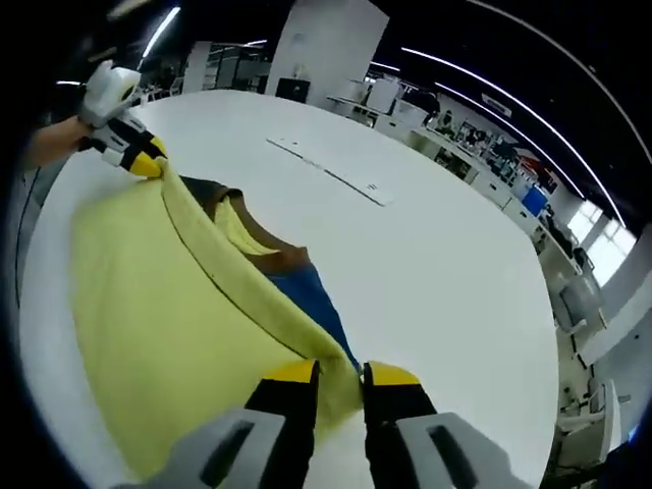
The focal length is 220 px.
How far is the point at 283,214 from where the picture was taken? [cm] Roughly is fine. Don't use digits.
Twenty-three centimetres.
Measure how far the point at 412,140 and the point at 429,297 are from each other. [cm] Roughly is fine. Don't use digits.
Two hundred twenty-seven centimetres.
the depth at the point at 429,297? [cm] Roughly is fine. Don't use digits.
Twenty-one centimetres.
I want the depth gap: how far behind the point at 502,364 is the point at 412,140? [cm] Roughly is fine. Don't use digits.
One hundred seventy-five centimetres.
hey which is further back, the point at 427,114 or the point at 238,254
The point at 427,114.
